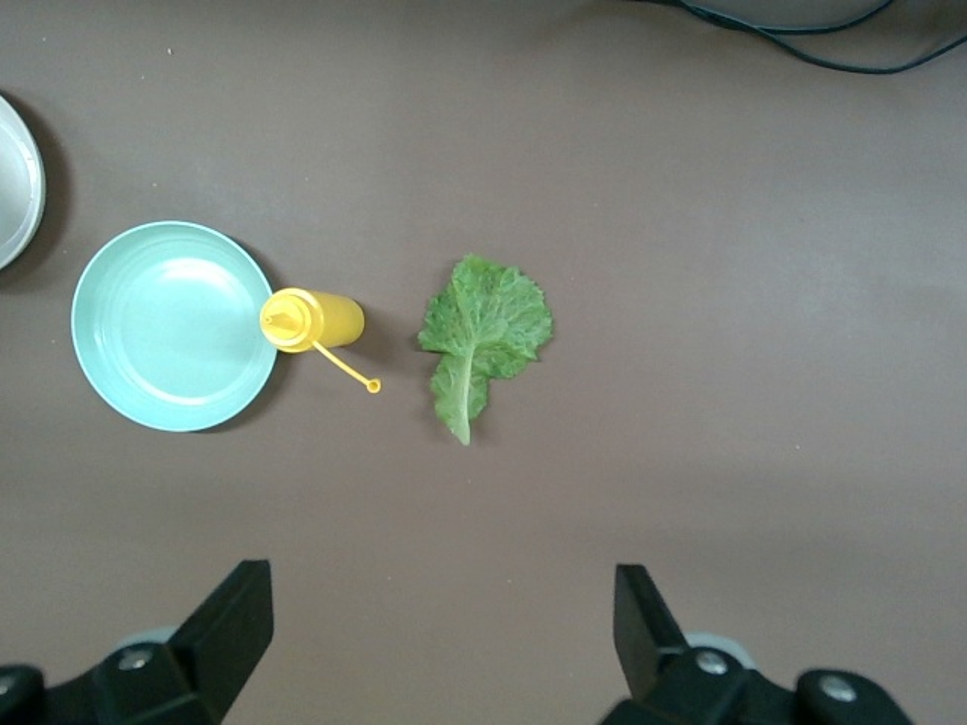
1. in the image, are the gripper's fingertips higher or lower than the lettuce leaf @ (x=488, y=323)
lower
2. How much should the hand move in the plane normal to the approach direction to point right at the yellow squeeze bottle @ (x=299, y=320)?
left: 4.8 inches; up: 2.4 inches
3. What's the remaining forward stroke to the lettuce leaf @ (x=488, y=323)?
15.6 inches
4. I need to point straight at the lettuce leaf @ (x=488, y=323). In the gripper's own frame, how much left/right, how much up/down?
right: 0.6 inches; up: 2.1 inches
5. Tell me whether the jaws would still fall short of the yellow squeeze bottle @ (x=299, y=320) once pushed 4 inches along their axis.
yes
